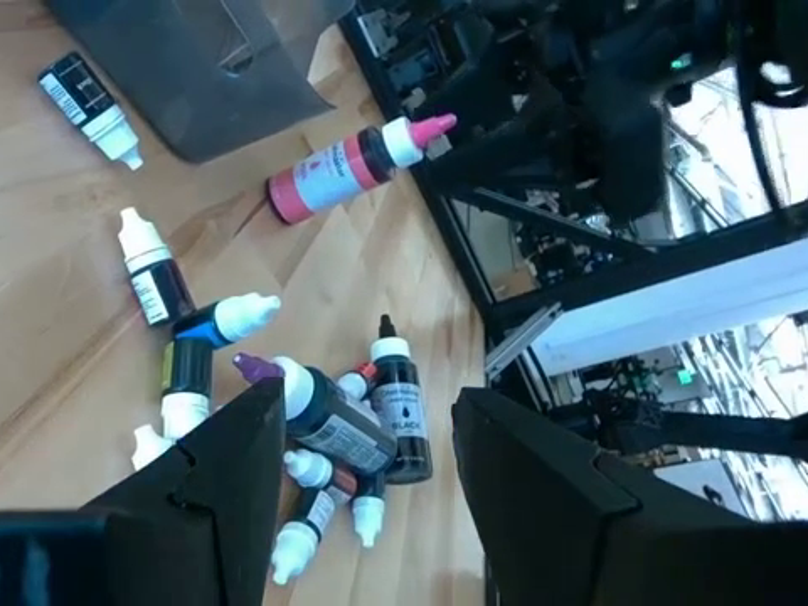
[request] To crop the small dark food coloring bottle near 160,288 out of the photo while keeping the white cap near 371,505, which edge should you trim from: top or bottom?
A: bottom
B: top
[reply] B
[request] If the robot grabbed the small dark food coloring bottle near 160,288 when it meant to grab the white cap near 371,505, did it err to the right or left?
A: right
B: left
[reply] B
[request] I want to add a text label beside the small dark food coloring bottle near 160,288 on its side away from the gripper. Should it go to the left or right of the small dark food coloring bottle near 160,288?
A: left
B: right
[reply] A
